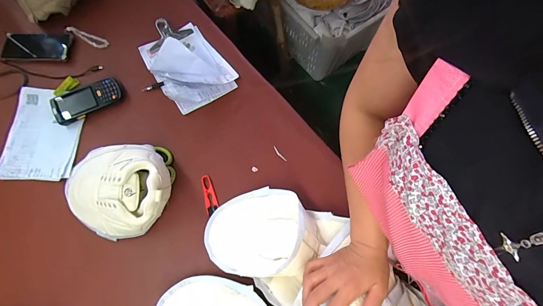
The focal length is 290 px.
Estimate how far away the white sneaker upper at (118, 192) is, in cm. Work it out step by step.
Opposite edges: (64, 190), (171, 190)
Real span: about 21.0 cm
Apparent span = 171 - 64 = 107 px
Depth = focal length * real span / apparent span = 290 * 21.0 / 107 = 56.9 cm
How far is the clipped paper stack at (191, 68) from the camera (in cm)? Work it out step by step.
Opposite edges: (155, 20), (222, 96)
Real span: about 23.9 cm
Apparent span = sqrt((222 - 155)^2 + (96 - 20)^2) = 101 px
Depth = focal length * real span / apparent span = 290 * 23.9 / 101 = 68.6 cm
